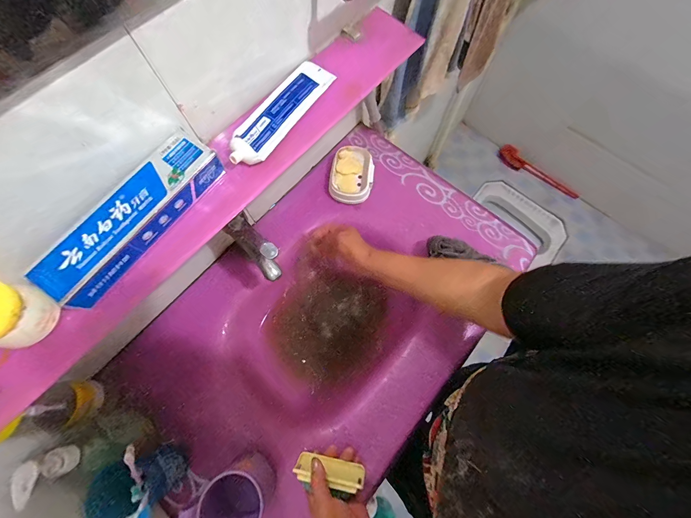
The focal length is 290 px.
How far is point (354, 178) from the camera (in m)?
0.62
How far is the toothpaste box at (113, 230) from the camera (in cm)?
32.5
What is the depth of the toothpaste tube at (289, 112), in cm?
39.0
